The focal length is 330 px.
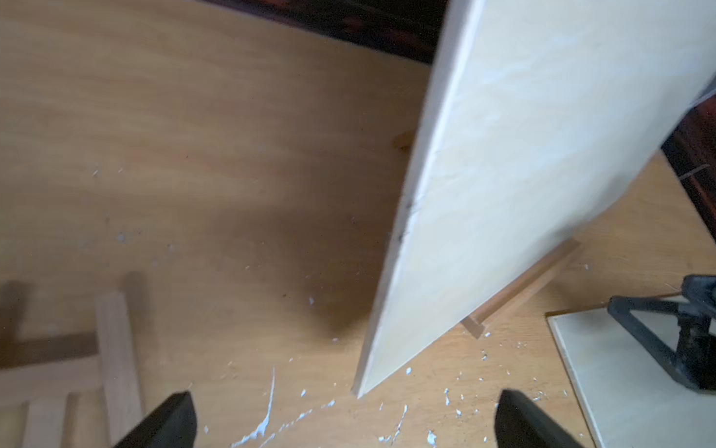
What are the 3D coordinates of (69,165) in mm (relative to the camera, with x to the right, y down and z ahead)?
(-248, -47, 266)

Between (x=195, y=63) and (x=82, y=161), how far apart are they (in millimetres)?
163

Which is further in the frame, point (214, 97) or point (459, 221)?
point (214, 97)

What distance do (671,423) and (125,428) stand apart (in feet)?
1.805

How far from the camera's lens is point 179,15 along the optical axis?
388 mm

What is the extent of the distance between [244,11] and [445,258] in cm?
43.4

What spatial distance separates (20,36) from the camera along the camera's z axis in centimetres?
29.9

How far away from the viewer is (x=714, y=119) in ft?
2.149

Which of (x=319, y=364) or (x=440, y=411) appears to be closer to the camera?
(x=319, y=364)

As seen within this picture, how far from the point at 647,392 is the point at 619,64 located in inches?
15.76

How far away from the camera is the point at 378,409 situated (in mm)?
280

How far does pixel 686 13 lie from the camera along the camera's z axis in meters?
0.199

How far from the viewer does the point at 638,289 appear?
489mm

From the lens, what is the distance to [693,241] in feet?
2.023

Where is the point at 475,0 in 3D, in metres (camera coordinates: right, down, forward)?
(0.029, -0.052, 0.083)

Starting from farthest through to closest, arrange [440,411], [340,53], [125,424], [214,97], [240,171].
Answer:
[340,53], [214,97], [240,171], [440,411], [125,424]

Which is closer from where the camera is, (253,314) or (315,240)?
(253,314)

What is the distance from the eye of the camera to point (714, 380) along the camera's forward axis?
0.268 m

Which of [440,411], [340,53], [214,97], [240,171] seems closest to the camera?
[440,411]

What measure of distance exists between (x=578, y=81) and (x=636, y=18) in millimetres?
36

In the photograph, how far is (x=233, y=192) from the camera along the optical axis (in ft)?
1.024

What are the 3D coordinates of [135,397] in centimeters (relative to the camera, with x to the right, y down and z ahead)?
(-14.0, 10.2, 19.8)

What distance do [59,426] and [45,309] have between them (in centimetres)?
7.5
